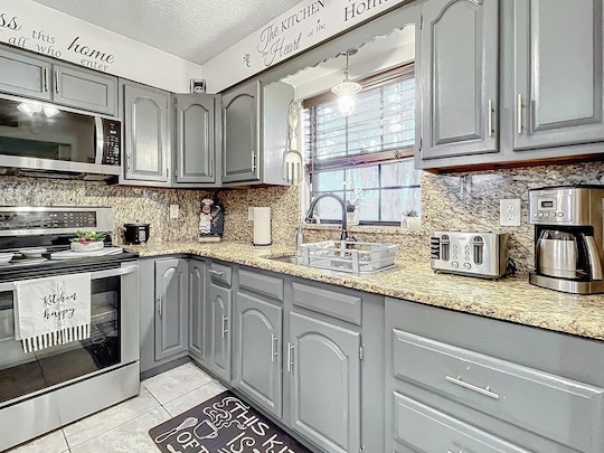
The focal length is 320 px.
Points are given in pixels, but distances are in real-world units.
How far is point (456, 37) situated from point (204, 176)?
2.07 meters

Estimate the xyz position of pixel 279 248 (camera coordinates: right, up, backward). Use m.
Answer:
(-0.18, -0.16, -2.39)

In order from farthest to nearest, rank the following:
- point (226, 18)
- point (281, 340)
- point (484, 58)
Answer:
point (226, 18), point (281, 340), point (484, 58)

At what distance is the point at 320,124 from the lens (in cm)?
256

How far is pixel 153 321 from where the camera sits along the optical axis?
228 centimetres

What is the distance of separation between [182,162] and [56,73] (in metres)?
1.00

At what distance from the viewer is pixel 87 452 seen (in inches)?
63.3

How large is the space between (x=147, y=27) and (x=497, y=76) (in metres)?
2.37

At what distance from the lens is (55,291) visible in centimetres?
171

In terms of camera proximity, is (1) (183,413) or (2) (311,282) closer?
(2) (311,282)

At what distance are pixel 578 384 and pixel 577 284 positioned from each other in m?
0.39

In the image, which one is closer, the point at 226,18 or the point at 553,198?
the point at 553,198

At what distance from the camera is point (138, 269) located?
6.84 feet

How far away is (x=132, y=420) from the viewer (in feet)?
6.08

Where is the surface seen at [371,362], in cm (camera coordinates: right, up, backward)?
(28, -55, -134)

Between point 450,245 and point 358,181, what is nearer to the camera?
point 450,245

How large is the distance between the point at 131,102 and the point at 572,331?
283cm

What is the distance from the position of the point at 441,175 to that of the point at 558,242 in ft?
2.24

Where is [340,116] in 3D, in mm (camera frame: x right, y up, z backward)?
(291, 844, -2428)

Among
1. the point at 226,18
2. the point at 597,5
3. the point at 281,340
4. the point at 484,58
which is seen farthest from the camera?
the point at 226,18

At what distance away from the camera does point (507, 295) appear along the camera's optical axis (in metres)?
1.13

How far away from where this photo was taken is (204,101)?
2.69 meters

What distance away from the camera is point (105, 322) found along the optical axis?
1965mm
